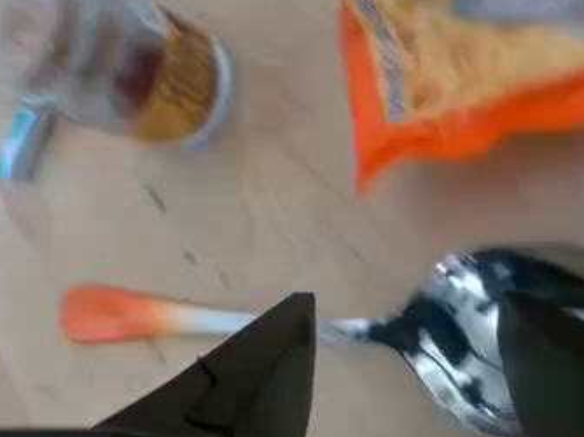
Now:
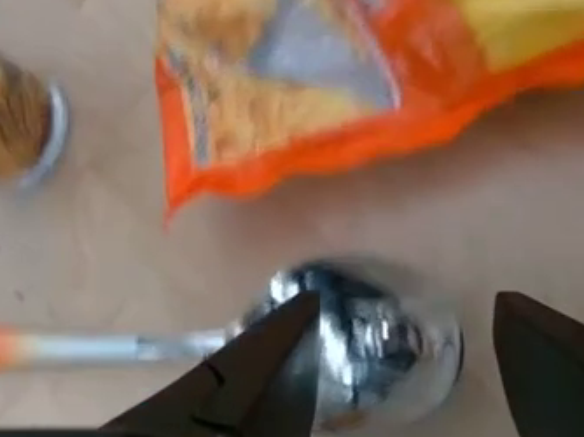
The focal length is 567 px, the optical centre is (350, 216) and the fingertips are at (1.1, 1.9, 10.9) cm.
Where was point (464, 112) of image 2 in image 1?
out of view
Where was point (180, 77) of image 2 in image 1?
[369, 22]
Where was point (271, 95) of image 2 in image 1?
[480, 38]
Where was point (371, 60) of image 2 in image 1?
out of view
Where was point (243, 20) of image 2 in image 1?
out of view
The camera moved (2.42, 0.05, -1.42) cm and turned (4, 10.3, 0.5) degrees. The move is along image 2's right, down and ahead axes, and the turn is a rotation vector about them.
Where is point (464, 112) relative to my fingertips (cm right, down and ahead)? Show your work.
Match in image 1: out of view, so can't triangulate
Estimated depth ≈ 11.7 cm
Right of the camera = (x − centre x) × depth ÷ focal length = (464 − 350) × 11.7 ÷ 567 = 2.4 cm
Down from the camera = (y − centre y) × depth ÷ focal length = (112 − 216) × 11.7 ÷ 567 = -2.1 cm
From the fingertips = (right, down, depth) − fingertips = (2.4, -2.1, 11.7) − (1.1, 1.9, 10.9) = (1.3, -4.0, 0.8) cm
Between the fingers? no
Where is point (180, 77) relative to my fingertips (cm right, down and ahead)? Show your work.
Match in image 1: (369, 22)
Lens distortion: small
Corrected for the turn = (369, 22) rotated by (-4, -10.3, -0.5) degrees = (266, 64)
Disparity in x = 266 − 180 = 86 px
Pixels from centre = 266 − 350 = -84 px
Depth = (focal length × move right − pixels from centre × move ahead) ÷ disparity = (567 × 2.42 − (-84) × (-1.42)) ÷ 86 = (1372.14 − 119.28) ÷ 86 = 1252.86 ÷ 86 = 14.6 cm
Right of the camera = (x − centre x) × depth ÷ focal length = (180 − 350) × 14.6 ÷ 567 = -4.4 cm
Down from the camera = (y − centre y) × depth ÷ focal length = (77 − 216) × 14.6 ÷ 567 = -3.6 cm
From the fingertips = (right, down, depth) − fingertips = (-4.4, -3.6, 14.6) − (1.1, 1.9, 10.9) = (-5.5, -5.5, 3.7) cm
Between the fingers? no
